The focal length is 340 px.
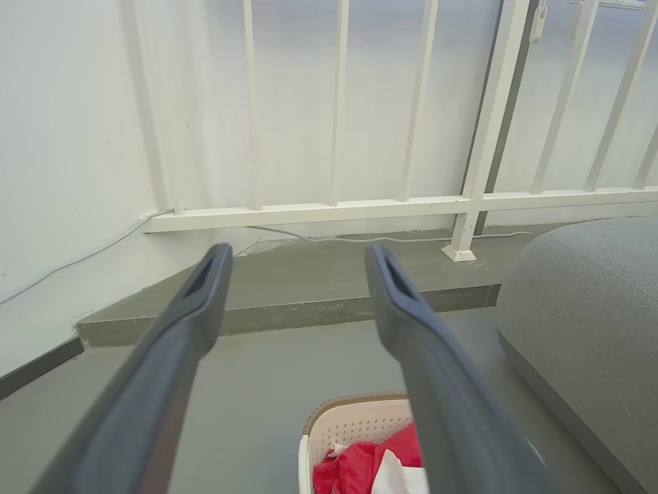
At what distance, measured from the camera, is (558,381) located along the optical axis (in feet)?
1.97

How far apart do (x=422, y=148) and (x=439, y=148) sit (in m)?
0.06

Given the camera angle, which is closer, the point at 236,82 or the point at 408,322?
the point at 408,322

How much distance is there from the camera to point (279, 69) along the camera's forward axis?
91.3 centimetres

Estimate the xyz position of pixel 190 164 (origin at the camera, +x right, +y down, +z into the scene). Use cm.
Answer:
(-36.5, -21.8, 84.0)

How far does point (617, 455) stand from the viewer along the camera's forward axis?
1.675 feet

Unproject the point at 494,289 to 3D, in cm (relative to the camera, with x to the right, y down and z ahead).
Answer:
(43.6, 11.1, 95.0)

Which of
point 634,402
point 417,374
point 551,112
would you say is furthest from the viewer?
point 551,112

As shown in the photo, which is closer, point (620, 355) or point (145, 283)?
point (620, 355)

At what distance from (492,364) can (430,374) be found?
816mm

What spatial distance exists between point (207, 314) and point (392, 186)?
3.618 ft

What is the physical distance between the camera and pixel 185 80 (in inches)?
29.58

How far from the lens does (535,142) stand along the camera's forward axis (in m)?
1.15

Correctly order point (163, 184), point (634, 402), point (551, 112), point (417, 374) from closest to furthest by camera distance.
point (417, 374), point (634, 402), point (163, 184), point (551, 112)

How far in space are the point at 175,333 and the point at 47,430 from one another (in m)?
0.75

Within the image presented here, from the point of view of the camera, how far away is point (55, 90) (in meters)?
0.53

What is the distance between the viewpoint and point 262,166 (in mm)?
1023

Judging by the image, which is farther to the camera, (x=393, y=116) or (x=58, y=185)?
(x=393, y=116)

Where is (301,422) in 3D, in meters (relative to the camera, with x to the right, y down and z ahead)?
(-0.052, 0.325, 0.624)

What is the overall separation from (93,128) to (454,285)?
919 millimetres

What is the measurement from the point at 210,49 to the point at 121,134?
31.9cm

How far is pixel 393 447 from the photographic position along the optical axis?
52.4 centimetres

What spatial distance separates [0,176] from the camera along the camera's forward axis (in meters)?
0.49
